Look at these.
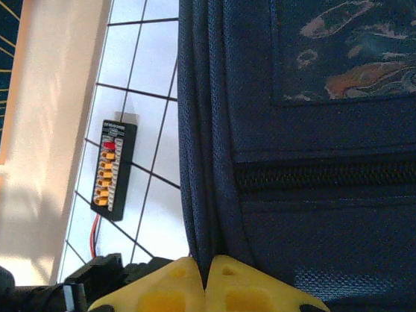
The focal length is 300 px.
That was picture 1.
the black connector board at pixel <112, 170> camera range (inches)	17
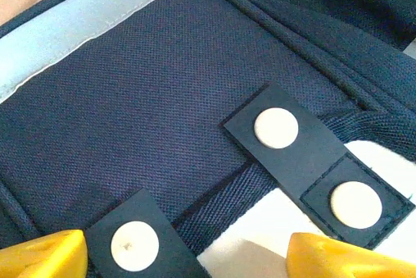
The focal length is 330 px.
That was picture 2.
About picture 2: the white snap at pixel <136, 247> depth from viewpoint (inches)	4
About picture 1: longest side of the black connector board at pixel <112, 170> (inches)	6
